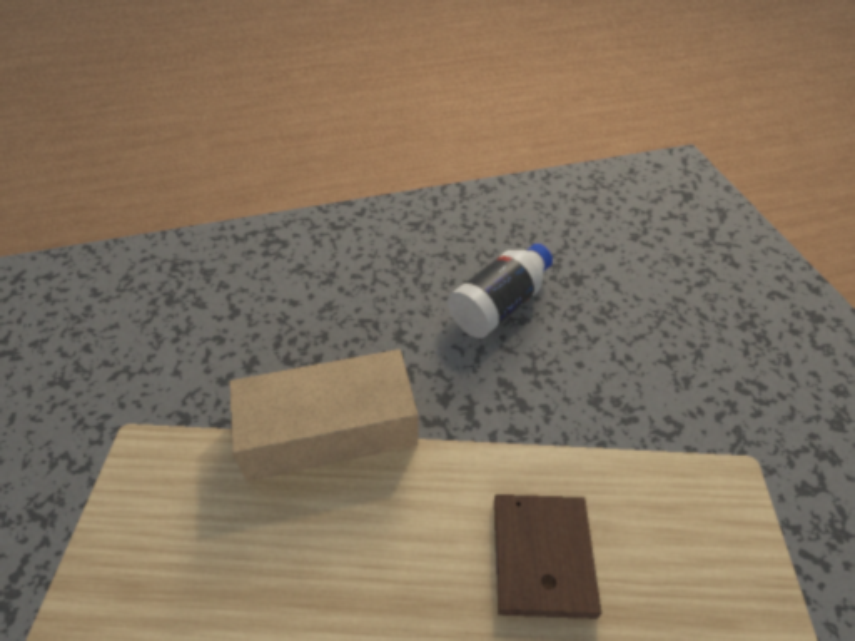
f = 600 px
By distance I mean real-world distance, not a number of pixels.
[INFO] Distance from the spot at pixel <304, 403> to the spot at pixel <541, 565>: 8.9 inches
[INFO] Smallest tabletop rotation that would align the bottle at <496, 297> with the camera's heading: 44°
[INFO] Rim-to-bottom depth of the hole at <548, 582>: 0.2 inches
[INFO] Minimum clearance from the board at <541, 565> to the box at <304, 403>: 3.2 inches
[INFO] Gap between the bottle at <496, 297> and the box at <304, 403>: 3.5 inches
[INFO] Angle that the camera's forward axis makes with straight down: 41°
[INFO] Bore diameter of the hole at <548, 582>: 0.4 inches
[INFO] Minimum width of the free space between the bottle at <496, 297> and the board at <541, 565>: 6.4 inches
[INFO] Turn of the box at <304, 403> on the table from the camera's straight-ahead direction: 76°
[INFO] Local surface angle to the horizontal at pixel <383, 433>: 90°
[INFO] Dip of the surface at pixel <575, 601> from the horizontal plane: 0°
